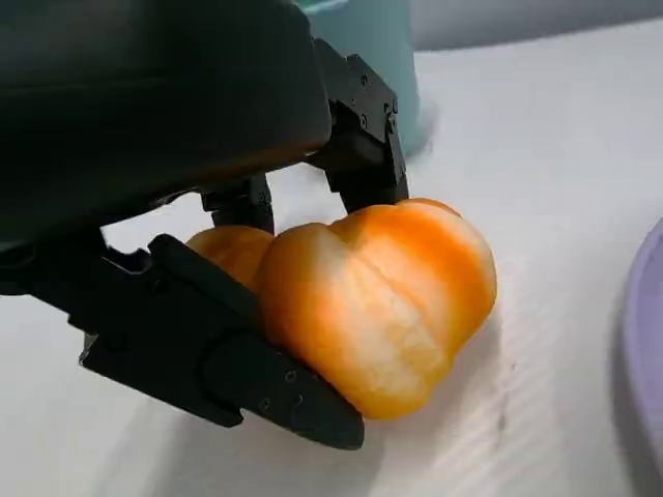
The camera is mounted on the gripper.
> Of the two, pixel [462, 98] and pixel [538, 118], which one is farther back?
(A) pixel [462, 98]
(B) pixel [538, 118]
(A) pixel [462, 98]
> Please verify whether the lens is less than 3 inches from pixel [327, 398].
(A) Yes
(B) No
(B) No
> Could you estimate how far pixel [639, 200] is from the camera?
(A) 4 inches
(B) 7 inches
(B) 7 inches
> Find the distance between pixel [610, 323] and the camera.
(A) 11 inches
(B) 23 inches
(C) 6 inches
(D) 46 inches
(C) 6 inches
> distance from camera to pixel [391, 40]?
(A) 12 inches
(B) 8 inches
(B) 8 inches
